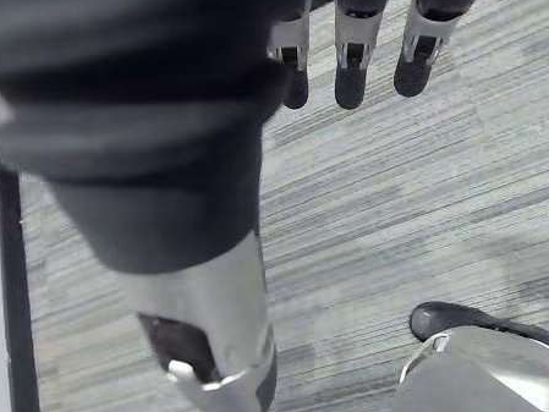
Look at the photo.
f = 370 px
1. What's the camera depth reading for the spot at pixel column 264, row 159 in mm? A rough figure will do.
760 mm
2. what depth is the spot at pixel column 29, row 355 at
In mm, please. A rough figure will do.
921 mm
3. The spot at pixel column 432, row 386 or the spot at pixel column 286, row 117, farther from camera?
the spot at pixel column 286, row 117
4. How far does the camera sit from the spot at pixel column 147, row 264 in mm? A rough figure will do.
65 mm
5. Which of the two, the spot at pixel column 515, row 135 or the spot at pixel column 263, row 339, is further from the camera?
the spot at pixel column 515, row 135
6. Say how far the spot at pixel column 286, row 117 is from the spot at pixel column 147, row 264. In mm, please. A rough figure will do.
720 mm
